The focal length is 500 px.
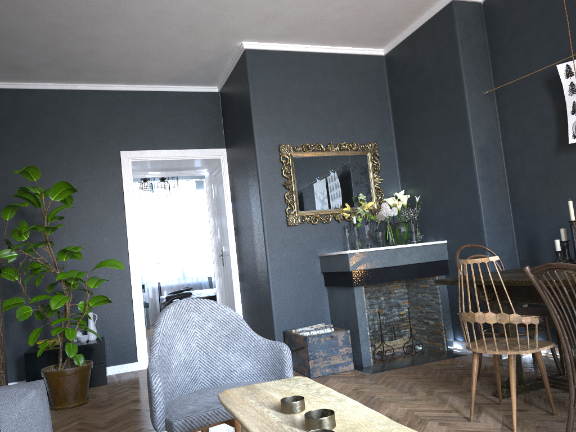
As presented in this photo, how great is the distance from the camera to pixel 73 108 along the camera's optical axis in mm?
5170

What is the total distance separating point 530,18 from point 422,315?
2659mm

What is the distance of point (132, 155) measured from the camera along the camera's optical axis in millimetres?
5284

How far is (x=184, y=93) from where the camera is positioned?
18.3 ft

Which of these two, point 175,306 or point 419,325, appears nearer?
point 175,306

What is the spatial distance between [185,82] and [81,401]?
3.37m

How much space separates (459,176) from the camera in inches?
167

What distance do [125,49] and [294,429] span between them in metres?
4.22

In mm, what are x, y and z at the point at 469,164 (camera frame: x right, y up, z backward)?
(1498, 489, -4106)

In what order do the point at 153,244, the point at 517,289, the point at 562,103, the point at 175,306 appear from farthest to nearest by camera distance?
the point at 153,244
the point at 562,103
the point at 517,289
the point at 175,306

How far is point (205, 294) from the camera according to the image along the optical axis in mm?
7409

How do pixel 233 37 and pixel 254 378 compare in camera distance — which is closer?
pixel 254 378

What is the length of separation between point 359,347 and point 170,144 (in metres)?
2.98

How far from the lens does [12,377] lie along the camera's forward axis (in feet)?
15.5

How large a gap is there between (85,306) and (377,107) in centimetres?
333

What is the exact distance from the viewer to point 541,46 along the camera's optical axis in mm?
3728

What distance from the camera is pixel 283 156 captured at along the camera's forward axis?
4637 mm

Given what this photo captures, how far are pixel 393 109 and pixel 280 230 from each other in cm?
176

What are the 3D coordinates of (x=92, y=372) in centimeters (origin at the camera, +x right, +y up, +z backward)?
(-176, -134, -448)

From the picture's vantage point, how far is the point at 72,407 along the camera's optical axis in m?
3.80

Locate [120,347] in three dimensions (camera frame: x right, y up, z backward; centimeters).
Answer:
(-170, -126, -508)

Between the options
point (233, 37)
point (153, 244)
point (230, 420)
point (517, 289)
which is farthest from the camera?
point (153, 244)

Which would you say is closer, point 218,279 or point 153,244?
point 218,279
